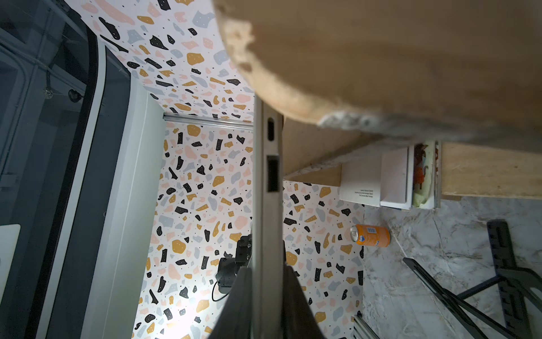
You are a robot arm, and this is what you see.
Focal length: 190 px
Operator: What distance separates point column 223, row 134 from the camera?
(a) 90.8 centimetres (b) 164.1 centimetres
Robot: a
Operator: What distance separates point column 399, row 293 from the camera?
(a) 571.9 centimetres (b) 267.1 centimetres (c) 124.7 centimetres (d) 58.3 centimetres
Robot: d
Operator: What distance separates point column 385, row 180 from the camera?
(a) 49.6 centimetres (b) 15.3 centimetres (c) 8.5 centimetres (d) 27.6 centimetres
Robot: d
